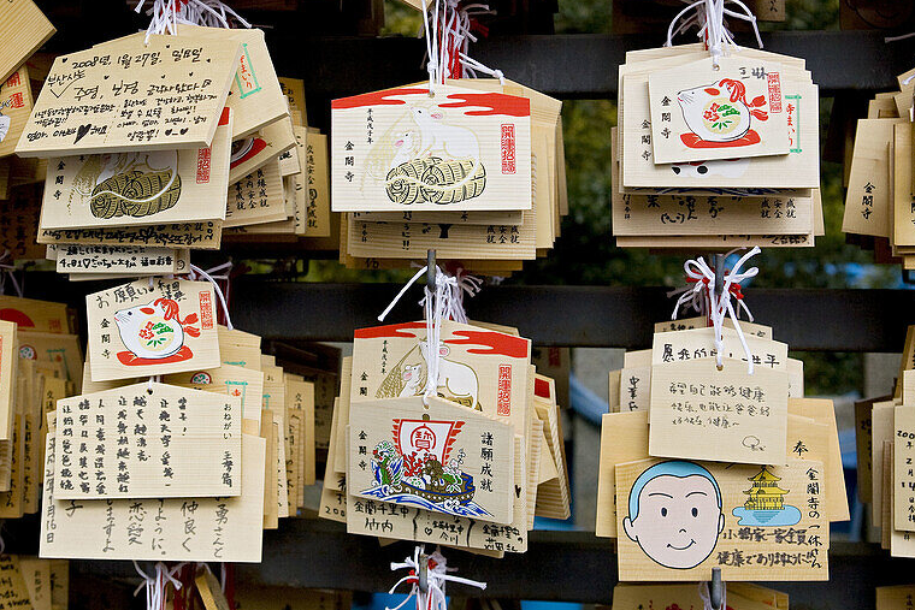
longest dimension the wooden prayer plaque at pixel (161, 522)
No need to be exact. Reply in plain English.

Roughly 9 cm at its longest.

